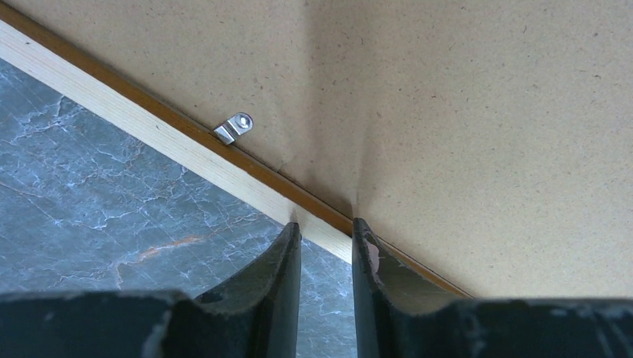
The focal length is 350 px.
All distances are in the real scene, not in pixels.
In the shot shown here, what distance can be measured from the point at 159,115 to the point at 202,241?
8.1 cm

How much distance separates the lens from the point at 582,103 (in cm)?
11.6

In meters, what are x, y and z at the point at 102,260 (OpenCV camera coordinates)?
(-0.137, 0.052, 0.226)

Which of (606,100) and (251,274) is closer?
(251,274)

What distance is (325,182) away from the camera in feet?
0.504

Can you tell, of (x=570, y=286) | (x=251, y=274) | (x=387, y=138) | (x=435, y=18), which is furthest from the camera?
(x=570, y=286)

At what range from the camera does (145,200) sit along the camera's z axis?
7.27 inches

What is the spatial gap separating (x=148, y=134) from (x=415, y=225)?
0.125m

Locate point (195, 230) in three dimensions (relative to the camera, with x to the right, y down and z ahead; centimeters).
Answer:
(-6.7, 2.9, 19.4)

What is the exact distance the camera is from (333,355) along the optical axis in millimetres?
255

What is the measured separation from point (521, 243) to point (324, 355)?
0.170 m

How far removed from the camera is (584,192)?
13.6cm

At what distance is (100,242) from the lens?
8.42 inches

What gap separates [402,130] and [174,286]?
184 mm

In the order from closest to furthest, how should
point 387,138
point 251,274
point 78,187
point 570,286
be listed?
point 251,274 → point 387,138 → point 570,286 → point 78,187

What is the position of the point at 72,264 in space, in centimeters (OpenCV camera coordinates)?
(-16.2, 5.7, 23.5)

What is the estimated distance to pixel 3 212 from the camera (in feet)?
0.692

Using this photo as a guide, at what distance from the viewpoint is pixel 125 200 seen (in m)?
0.187

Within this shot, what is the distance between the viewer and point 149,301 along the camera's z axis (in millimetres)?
35

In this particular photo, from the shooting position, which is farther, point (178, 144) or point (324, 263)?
point (324, 263)

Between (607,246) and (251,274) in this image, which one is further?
(607,246)

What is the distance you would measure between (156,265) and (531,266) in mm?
212

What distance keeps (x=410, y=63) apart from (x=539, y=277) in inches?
4.90
